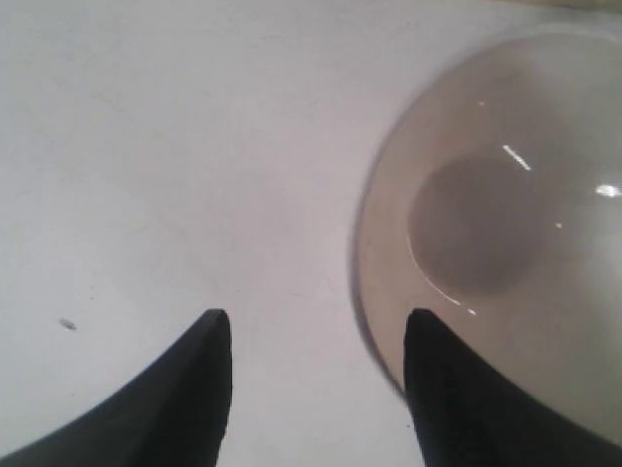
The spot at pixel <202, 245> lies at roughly 16.2 centimetres from the camera.
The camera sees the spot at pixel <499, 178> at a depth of 17.2 centimetres.
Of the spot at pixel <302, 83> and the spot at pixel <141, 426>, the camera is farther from the spot at pixel <302, 83>.
